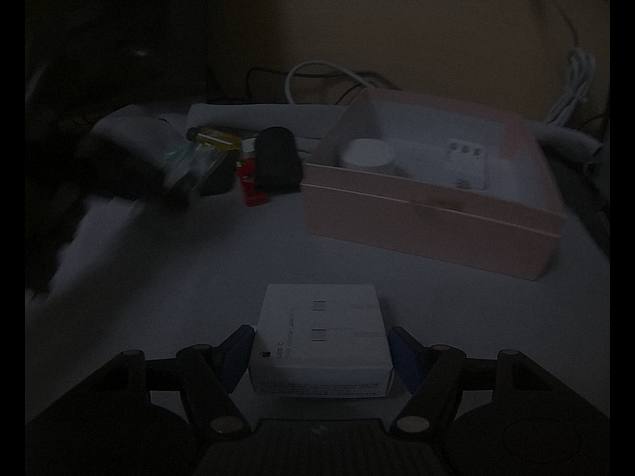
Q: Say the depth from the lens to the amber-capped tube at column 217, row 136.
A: 0.401 metres
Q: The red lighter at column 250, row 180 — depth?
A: 0.326 metres
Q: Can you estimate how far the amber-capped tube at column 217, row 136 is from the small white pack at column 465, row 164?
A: 0.315 metres
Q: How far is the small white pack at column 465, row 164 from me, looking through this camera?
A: 0.315 metres
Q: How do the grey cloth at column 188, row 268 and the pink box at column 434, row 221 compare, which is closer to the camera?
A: The pink box
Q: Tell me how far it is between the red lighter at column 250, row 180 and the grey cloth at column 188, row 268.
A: 0.121 metres
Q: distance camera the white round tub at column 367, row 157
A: 0.280 metres
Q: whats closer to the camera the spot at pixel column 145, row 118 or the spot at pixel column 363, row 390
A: The spot at pixel column 363, row 390
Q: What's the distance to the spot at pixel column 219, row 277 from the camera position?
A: 0.238 metres
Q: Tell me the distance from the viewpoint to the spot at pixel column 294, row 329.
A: 0.132 metres
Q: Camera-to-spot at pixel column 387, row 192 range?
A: 0.215 metres
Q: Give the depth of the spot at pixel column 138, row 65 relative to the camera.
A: 0.407 metres
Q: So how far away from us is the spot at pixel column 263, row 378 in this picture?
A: 0.115 metres
